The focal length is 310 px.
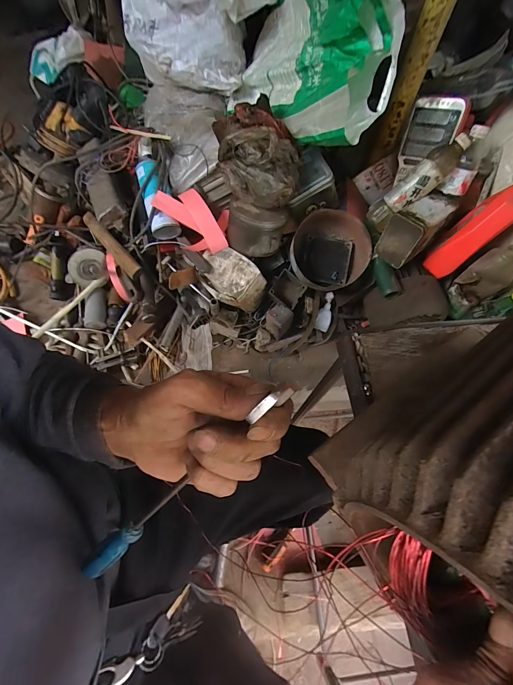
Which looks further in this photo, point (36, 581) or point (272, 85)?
point (272, 85)

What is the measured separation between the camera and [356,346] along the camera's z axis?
36.8 centimetres

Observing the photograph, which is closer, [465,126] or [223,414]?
[223,414]

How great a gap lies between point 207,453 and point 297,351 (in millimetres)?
622

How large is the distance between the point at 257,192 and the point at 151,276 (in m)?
0.34

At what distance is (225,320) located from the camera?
0.78m

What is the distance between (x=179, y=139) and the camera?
73.1 cm

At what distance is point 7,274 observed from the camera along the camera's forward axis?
0.92m

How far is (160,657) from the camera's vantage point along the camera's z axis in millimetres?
397

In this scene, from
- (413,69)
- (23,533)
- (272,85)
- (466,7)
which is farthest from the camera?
(466,7)

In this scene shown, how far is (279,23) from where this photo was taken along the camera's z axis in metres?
0.63

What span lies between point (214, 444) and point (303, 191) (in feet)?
2.08

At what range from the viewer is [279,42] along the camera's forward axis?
63.9 centimetres

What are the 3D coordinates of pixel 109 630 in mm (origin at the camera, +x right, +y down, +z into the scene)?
(-168, 329, 352)

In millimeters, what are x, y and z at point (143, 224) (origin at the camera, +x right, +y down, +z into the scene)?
(-266, -279, 727)

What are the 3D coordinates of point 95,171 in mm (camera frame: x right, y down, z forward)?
(-398, -421, 760)

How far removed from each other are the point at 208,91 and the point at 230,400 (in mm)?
853

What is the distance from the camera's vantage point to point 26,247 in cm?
93.3

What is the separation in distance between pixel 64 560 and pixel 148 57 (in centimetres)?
104.1

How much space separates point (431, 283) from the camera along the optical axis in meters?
0.70

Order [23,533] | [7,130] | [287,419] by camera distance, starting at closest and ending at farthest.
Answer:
[287,419] < [23,533] < [7,130]

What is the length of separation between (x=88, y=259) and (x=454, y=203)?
868 millimetres
